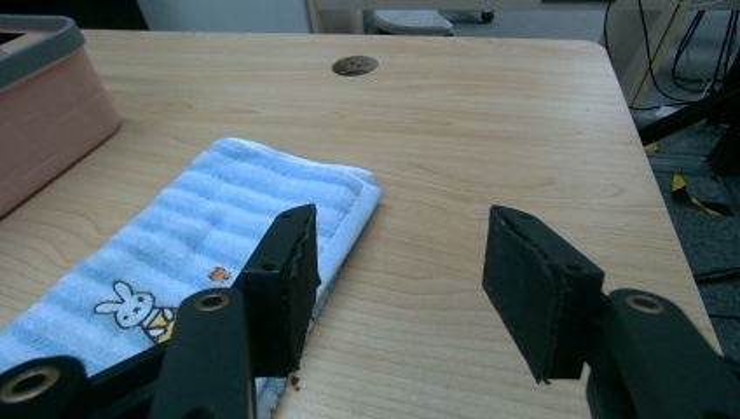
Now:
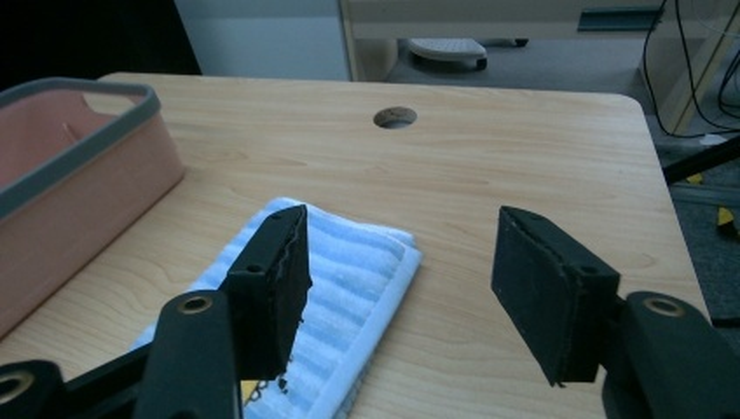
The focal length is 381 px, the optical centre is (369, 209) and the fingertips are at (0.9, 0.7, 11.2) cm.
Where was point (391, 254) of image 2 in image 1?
[348, 188]
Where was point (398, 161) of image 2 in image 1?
[358, 106]
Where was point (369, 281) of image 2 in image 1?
[323, 217]
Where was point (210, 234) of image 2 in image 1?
[147, 184]
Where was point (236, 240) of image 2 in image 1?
[174, 183]
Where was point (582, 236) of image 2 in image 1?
[550, 170]
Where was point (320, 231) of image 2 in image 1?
[269, 170]
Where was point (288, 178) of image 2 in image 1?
[238, 126]
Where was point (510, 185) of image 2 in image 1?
[474, 125]
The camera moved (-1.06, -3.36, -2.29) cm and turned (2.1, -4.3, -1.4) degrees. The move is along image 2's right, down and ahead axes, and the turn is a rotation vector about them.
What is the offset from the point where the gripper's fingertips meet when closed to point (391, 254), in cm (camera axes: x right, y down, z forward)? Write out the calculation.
Match in image 1: (348, 188)
Lens distortion: small
With the camera's turn undone = (348, 188) rotated by (-2.1, 4.3, 1.4) degrees = (377, 202)
Shift in y = 202 − 254 = -52 px
Pixels from centre = 202 − 209 = -7 px
Depth = (focal length × move down − pixels from centre × move ahead) / shift = (381 × (-3.36) − (-7) × (-2.29)) / (-52) = (-1280.16 − 16.03) / (-52) = -1296.19 / (-52) = 24.9 cm
Right of the camera = (x − centre x) × depth / focal length = (391 − 369) × 24.9 / 381 = 1.4 cm
Down from the camera = (y − centre y) × depth / focal length = (254 − 209) × 24.9 / 381 = 2.9 cm
Offset = (right, down, depth) − fingertips = (1.4, 2.9, 24.9) − (0.9, 0.7, 11.2) = (0.5, 2.2, 13.7) cm
If I closed now, would that point be between the fingertips? no
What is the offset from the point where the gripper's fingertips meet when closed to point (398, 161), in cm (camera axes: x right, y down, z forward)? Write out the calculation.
Match in image 1: (358, 106)
Lens distortion: small
With the camera's turn undone = (358, 106) rotated by (-2.1, 4.3, 1.4) degrees = (389, 121)
Shift in y = 121 − 161 = -40 px
Pixels from centre = 121 − 209 = -88 px
Depth = (focal length × move down − pixels from centre × move ahead) / shift = (381 × (-3.36) − (-88) × (-2.29)) / (-40) = (-1280.16 − 201.52) / (-40) = -1481.68 / (-40) = 37.0 cm
Right of the camera = (x − centre x) × depth / focal length = (398 − 369) × 37.0 / 381 = 2.8 cm
Down from the camera = (y − centre y) × depth / focal length = (161 − 209) × 37.0 / 381 = -4.7 cm
Offset = (right, down, depth) − fingertips = (2.8, -4.7, 37.0) − (0.9, 0.7, 11.2) = (1.9, -5.4, 25.8) cm
If I closed now, would that point be between the fingertips? no
